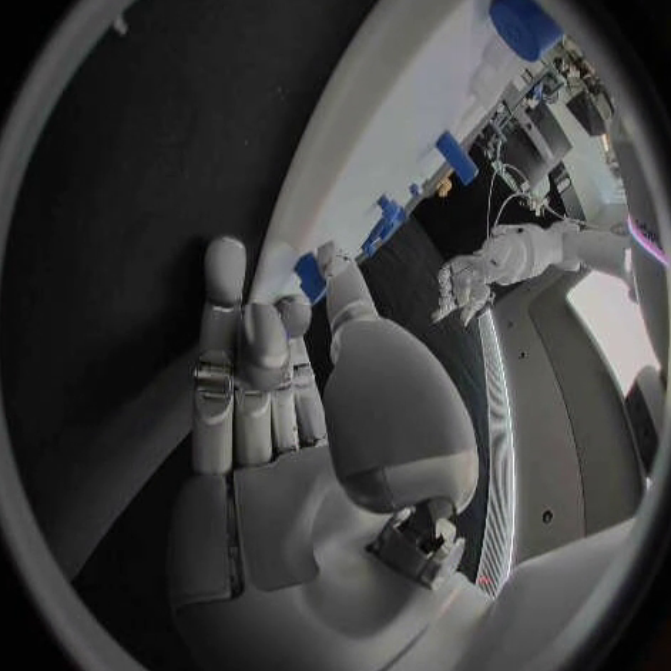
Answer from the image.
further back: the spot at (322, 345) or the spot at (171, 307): The spot at (322, 345)
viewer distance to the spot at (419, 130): 6.9 centimetres
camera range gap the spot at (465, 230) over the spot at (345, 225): 228.5 centimetres
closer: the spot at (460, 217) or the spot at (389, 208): The spot at (389, 208)
